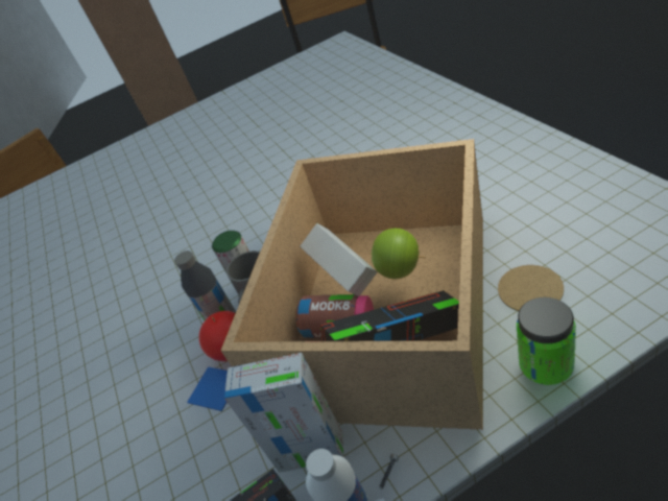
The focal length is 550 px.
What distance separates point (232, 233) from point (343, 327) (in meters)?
0.29

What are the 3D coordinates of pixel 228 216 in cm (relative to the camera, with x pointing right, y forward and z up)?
(-23.0, 119.0, 7.4)

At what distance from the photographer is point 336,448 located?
69.1 centimetres

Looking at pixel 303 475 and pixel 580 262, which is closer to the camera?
pixel 303 475

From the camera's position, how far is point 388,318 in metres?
0.75

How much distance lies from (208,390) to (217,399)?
0.03 metres

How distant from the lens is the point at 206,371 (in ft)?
2.90

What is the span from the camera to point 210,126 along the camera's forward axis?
60.25 inches

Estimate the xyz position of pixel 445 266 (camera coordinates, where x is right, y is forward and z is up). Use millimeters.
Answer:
(184, 910, -27)

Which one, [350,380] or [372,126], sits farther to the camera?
[372,126]

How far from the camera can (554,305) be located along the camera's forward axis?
0.68m

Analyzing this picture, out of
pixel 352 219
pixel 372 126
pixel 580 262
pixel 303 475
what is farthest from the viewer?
pixel 372 126

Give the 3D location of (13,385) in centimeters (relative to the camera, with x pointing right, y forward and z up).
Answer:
(-57.7, 98.6, -24.3)

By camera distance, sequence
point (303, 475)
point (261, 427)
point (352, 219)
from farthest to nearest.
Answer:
point (352, 219), point (303, 475), point (261, 427)

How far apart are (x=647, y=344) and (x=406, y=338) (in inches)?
12.31

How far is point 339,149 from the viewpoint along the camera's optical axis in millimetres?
1264

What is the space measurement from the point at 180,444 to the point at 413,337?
0.38 m

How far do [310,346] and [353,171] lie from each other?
1.254 ft

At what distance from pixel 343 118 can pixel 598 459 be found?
114.7cm

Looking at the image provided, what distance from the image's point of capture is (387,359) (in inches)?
24.59

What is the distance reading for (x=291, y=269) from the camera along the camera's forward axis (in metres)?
0.87

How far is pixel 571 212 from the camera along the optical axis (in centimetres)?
92.6
